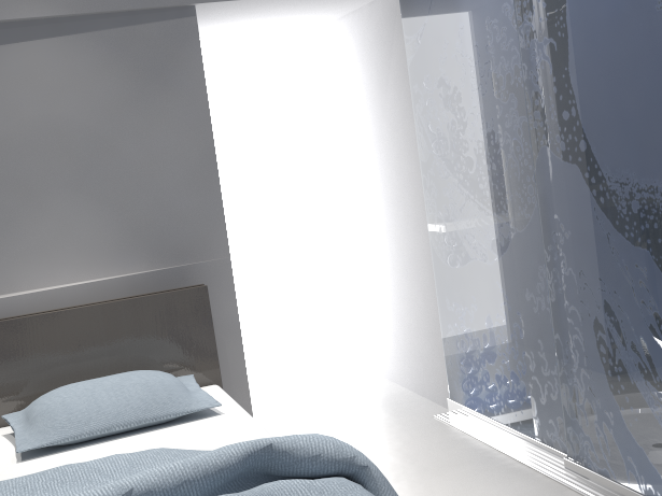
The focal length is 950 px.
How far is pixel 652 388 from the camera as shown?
3.00m

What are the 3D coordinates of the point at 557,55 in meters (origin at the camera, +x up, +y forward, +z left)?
(0.64, 3.19, -0.75)

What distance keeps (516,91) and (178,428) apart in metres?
1.71

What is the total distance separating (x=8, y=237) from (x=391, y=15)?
203cm

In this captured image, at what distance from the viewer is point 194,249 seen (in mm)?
4114

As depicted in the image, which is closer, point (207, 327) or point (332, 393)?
point (207, 327)

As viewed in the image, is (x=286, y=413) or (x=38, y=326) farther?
(x=286, y=413)

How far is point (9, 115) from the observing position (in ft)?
12.6

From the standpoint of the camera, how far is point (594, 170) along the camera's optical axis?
10.2 feet

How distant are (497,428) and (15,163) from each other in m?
2.30

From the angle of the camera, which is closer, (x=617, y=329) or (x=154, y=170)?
(x=617, y=329)

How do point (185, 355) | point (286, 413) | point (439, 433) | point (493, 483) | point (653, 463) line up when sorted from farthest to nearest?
1. point (286, 413)
2. point (439, 433)
3. point (185, 355)
4. point (493, 483)
5. point (653, 463)

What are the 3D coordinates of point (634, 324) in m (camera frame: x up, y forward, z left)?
(-0.24, 3.04, -0.95)

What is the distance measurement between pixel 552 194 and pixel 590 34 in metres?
0.60

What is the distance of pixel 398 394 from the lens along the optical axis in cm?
500

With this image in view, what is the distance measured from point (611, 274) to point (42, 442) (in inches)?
76.8

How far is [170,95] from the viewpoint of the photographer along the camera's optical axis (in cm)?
404

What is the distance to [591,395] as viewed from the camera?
3.34 metres

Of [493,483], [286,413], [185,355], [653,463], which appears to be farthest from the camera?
[286,413]

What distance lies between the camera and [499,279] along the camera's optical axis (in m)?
3.87

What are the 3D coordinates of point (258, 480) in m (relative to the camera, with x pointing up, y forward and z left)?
(-0.61, 2.52, 0.19)

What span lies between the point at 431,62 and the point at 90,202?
61.9 inches

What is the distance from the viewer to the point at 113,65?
3.96m
